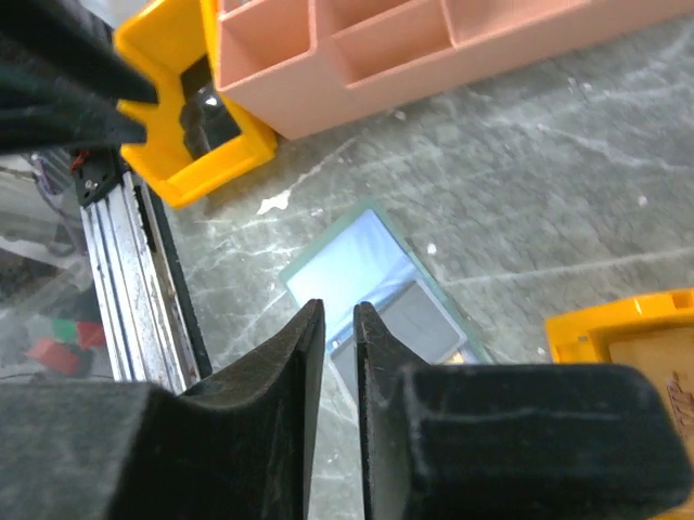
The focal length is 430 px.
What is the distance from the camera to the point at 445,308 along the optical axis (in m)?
0.292

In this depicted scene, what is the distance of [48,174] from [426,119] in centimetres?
52.8

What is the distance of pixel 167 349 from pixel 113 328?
88 mm

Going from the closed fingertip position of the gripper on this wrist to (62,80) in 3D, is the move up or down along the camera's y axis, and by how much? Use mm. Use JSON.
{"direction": "up", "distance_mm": 97}

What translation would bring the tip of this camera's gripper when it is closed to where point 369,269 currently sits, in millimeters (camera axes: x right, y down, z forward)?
(13, -8, 168)

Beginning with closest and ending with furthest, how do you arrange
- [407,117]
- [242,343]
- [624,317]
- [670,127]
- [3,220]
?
[624,317] < [670,127] < [407,117] < [242,343] < [3,220]

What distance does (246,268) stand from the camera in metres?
0.381

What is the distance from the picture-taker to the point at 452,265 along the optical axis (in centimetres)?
29.7

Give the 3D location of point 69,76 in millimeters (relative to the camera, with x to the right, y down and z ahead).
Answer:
(-130, -82, 192)

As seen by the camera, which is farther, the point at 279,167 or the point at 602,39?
the point at 279,167

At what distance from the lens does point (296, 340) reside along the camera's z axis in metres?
0.105

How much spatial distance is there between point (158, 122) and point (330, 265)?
0.230 m

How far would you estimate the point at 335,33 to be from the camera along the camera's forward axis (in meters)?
0.303

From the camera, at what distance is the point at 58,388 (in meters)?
0.034

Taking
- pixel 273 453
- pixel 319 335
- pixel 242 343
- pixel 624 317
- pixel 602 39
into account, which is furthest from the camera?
pixel 242 343

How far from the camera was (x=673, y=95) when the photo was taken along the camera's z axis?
25.4cm

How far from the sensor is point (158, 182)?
37.9cm

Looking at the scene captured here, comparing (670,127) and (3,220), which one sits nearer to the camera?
(670,127)

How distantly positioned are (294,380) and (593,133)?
270mm

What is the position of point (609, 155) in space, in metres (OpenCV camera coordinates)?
(0.159, -0.064, 0.264)

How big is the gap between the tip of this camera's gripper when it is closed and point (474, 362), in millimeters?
164

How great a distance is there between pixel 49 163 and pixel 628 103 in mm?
660

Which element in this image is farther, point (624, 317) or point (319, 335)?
point (624, 317)

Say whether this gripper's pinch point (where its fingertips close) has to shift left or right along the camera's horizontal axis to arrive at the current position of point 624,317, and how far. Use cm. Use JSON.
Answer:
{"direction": "right", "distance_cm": 12.2}

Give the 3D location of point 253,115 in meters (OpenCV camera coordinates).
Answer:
(-0.083, -0.116, 0.347)

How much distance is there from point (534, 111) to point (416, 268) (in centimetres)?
13.4

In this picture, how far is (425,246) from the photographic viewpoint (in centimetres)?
30.9
